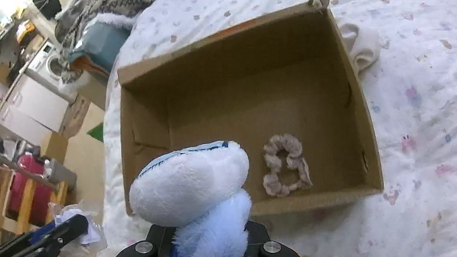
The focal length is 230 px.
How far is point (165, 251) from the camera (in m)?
0.078
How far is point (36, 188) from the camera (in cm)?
129.4
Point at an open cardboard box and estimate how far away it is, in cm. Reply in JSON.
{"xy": [235, 98], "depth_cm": 32.0}
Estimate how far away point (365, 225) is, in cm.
18.6
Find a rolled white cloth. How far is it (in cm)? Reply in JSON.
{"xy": [362, 43], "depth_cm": 22.9}
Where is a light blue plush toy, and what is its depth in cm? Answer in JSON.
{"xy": [198, 206], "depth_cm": 7.5}
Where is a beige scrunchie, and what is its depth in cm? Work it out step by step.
Location: (286, 164)
Edges: (267, 168), (306, 160)
Size in the image = sqrt((306 - 267)**2 + (168 - 160)**2) = 40 px
True size ~ 4.8 cm
Depth = focal length * true size / size in the image = 230 * 4.8 / 40 = 27.6 cm
